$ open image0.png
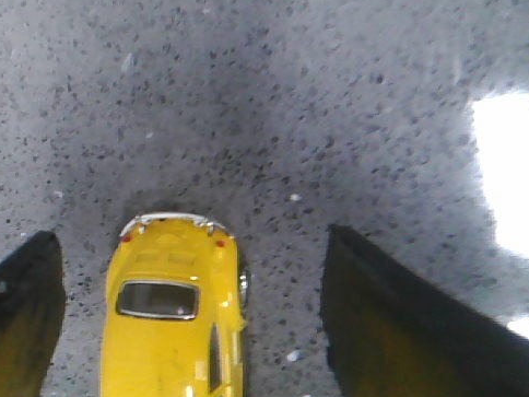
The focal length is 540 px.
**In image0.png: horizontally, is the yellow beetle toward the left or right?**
left

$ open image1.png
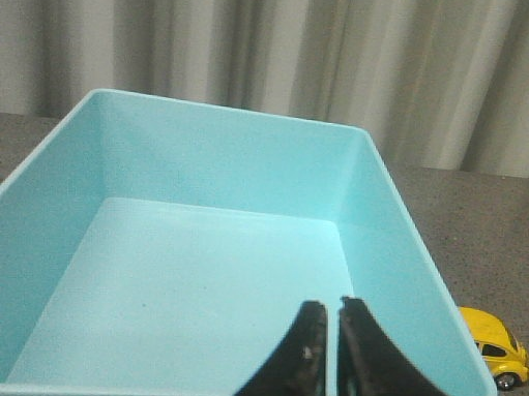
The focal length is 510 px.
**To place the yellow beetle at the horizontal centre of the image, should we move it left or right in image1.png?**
left

